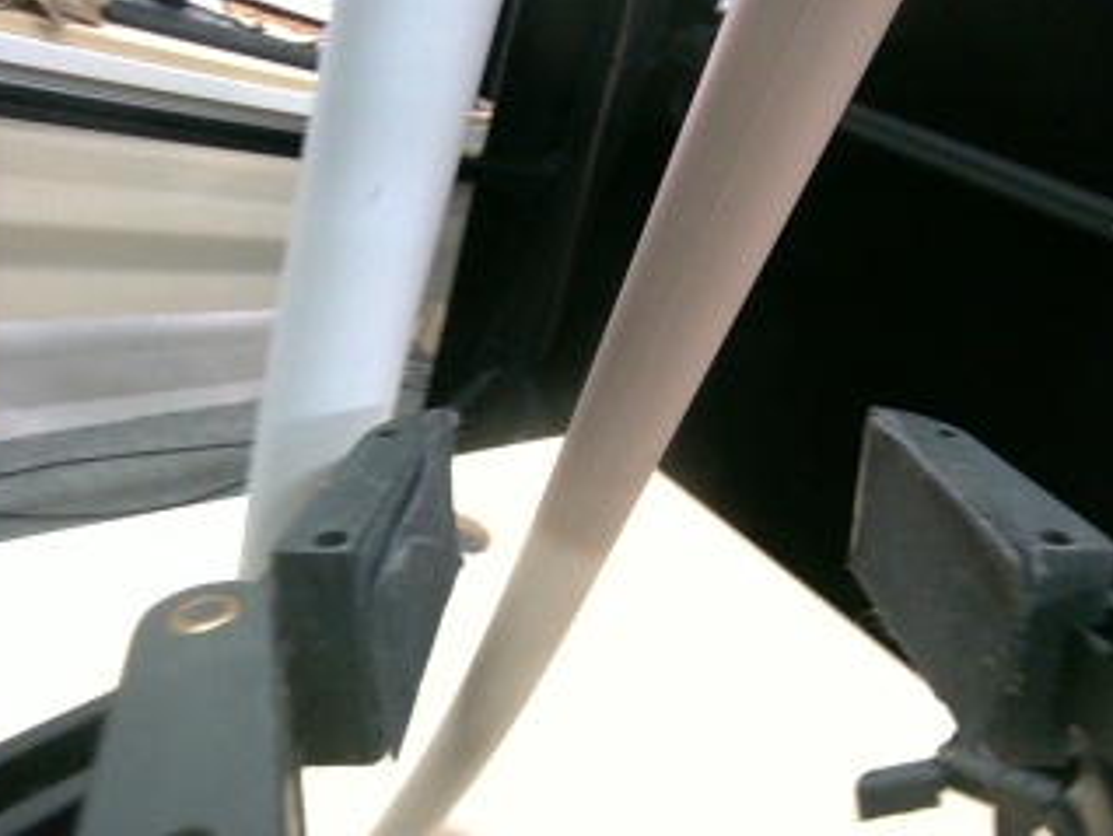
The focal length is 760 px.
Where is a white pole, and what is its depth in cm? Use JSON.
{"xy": [407, 43], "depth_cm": 8.5}
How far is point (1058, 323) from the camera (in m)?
1.074
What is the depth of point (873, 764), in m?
0.498
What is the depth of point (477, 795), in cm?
38.1
